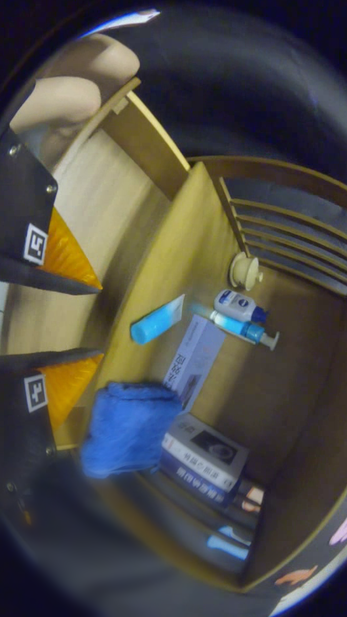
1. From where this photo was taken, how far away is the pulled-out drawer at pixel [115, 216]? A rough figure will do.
0.35 m, roughly.
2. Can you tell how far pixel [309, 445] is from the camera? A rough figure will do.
Its depth is about 0.27 m.
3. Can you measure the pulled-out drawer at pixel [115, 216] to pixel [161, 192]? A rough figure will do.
The distance is about 0.14 m.
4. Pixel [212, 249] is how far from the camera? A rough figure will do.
The camera is 0.44 m from pixel [212, 249].
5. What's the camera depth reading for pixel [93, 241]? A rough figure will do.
Depth: 0.33 m.
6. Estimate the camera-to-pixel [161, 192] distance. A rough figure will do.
The camera is 0.42 m from pixel [161, 192].
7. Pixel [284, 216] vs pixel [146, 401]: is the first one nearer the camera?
No.
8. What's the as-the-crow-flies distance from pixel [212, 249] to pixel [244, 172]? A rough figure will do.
Roughly 0.18 m in a straight line.
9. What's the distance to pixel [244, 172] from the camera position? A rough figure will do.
Looks like 0.31 m.
